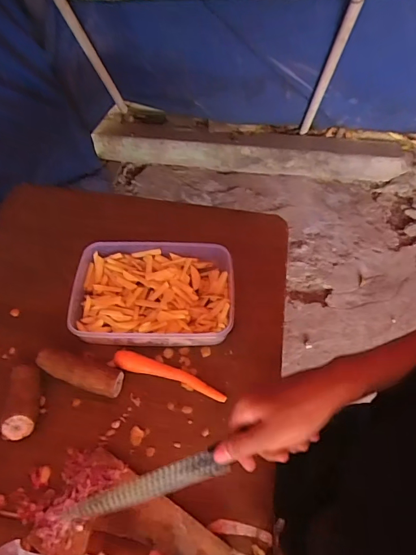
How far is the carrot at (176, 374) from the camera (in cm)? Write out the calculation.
Edges: (114, 358), (226, 396)
Real size ≈ 18.4 cm
Apparent size = √((226 − 114)² + (396 − 358)²) = 118 px
Focal length ≈ 420 px
Depth = focal length × real size ÷ apparent size = 420 × 18.4 ÷ 118 = 65.5 cm
